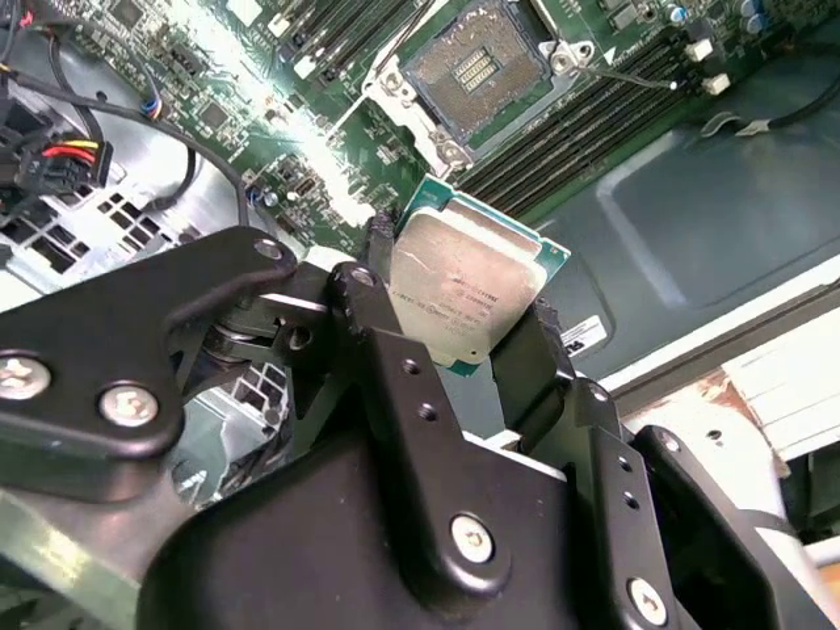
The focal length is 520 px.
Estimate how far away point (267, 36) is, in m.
0.256
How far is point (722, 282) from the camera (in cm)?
19.3
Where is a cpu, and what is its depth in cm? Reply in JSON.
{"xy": [461, 295], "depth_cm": 14.8}
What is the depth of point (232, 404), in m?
0.296
